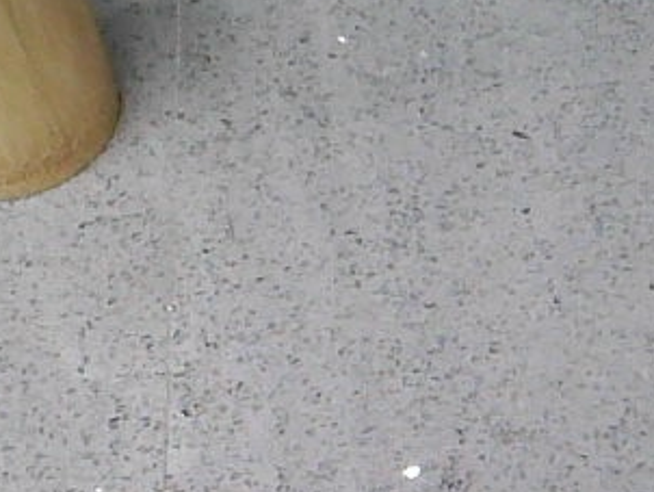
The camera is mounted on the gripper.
Operator: depth from camera for point (323,319)
Round it.
Robot: 13 inches.
Operator: Point (626,397) and point (161,81): which one is nearer to the camera?
Robot: Point (626,397).
Operator: Along the viewing direction, how far away is point (53,202)? Round it.
Robot: 15 inches.
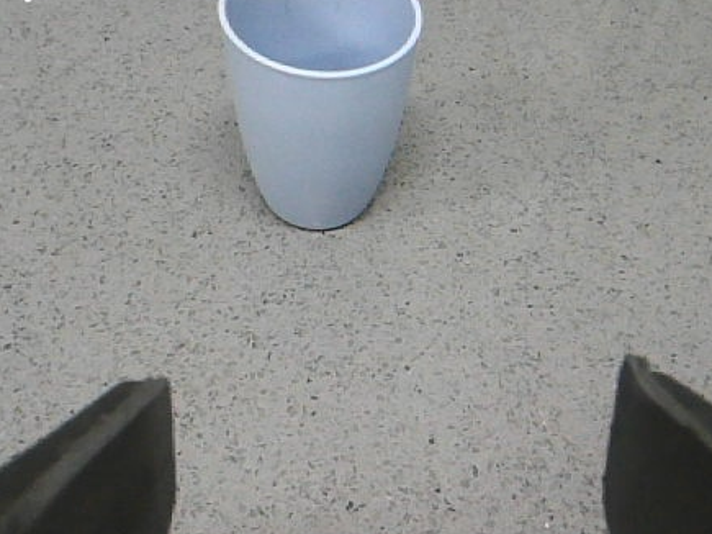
Operator: depth from camera for point (359,375)
Round it.
Robot: 13 inches.
Operator: Along the viewing direction, how far away is point (64,105)? Round it.
Robot: 16 inches.
